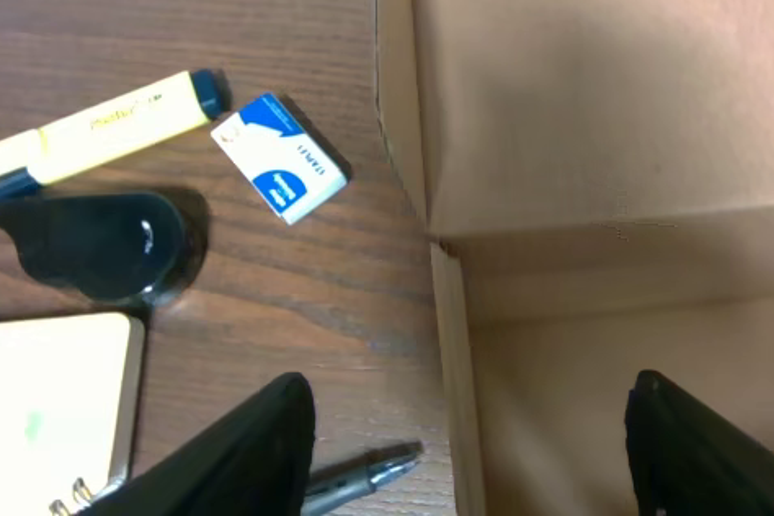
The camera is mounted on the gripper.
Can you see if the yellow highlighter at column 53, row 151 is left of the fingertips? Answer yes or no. yes
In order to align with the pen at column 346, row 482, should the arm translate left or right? Left, no doubt.
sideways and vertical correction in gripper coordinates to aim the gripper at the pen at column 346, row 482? Move the gripper 4.1 cm to the left and 8.9 cm down.
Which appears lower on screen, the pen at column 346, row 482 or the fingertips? The pen at column 346, row 482 is lower in the photo.
